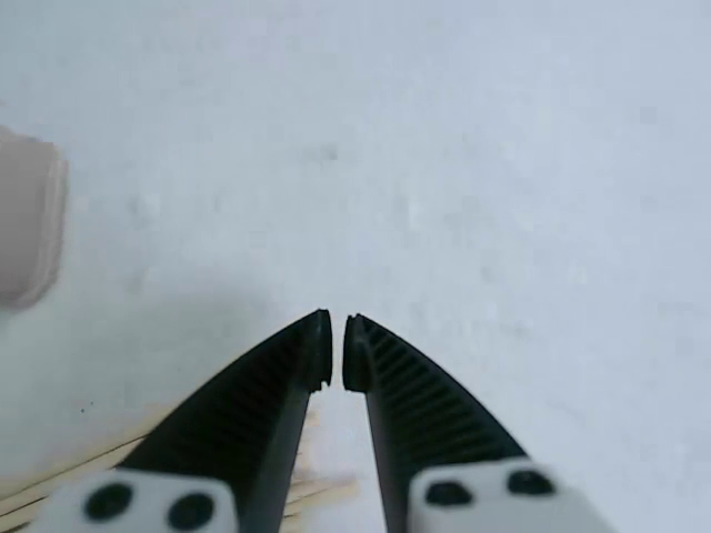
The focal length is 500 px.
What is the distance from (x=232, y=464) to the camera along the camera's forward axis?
84 mm

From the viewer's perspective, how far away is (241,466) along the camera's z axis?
3.28 inches

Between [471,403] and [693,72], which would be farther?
[693,72]

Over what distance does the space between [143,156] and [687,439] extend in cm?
24.0

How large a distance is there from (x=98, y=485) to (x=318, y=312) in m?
0.07

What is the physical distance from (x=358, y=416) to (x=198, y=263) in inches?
3.47

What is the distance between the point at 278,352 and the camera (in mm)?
119

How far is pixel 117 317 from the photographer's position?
203mm

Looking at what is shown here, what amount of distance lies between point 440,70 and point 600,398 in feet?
0.48

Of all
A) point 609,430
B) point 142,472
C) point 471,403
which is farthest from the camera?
point 609,430

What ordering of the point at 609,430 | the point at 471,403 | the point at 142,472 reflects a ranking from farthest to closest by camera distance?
the point at 609,430 > the point at 471,403 > the point at 142,472

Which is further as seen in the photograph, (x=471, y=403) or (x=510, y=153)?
(x=510, y=153)

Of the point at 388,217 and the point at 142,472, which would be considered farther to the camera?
the point at 388,217

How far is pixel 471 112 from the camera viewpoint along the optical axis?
21.1 centimetres

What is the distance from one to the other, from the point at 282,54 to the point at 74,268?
124 mm

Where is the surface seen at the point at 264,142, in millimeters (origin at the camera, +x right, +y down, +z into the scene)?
(-35, -50, 212)

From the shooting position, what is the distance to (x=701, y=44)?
0.692 feet

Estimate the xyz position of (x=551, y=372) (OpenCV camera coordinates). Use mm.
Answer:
(77, 43, 193)

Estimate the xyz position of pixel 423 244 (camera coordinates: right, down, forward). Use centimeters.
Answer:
(3.0, -0.6, 20.3)

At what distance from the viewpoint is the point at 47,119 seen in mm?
218

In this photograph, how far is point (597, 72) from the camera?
0.692 feet

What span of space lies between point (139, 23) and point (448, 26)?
13.5 cm

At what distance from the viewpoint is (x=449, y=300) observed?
7.82 inches
